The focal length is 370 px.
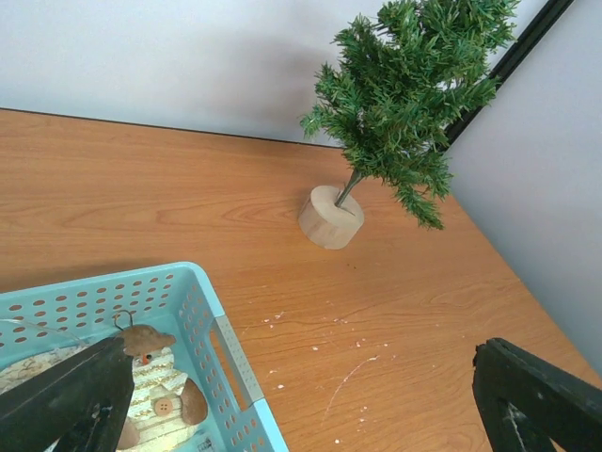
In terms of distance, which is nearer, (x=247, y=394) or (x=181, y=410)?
(x=247, y=394)

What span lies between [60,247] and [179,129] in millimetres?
317

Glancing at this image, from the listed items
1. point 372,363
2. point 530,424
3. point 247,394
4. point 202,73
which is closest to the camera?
point 530,424

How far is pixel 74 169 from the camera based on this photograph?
476 mm

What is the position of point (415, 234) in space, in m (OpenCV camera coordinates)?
(0.224, 0.013, 0.703)

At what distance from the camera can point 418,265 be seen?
2.106ft

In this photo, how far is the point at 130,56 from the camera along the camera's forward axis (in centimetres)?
52.8

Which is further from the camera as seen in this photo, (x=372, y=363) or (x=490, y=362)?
(x=372, y=363)

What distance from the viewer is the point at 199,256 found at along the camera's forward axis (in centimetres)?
46.7

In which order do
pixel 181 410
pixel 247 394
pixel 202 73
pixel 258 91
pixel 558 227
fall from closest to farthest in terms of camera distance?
pixel 247 394
pixel 181 410
pixel 202 73
pixel 258 91
pixel 558 227

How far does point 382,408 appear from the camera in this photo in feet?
1.40

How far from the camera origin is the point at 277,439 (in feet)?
0.91

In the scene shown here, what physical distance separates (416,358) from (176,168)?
1.445 feet

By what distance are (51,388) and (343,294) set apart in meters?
0.47

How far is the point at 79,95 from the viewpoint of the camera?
0.54m

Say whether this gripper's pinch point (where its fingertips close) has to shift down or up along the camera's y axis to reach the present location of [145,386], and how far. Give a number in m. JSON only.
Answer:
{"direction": "down", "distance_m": 0.106}

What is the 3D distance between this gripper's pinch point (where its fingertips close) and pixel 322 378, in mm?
358

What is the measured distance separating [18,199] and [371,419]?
0.47 meters

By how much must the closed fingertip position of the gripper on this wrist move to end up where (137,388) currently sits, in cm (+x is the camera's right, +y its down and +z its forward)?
(-14.1, 10.6, 22.4)

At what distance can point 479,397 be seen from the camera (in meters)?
0.10

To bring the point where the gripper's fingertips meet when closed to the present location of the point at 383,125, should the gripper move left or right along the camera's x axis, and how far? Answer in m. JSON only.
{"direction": "right", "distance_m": 0.093}

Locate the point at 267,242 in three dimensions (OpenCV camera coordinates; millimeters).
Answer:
(-44, 22, 532)

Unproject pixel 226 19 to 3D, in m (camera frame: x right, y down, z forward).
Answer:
(-0.106, -0.306, 0.539)

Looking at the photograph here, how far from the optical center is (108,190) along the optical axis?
1.564 ft

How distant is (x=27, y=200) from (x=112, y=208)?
0.09 m

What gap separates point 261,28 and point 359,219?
0.33 m

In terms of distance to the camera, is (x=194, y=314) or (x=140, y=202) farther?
(x=140, y=202)
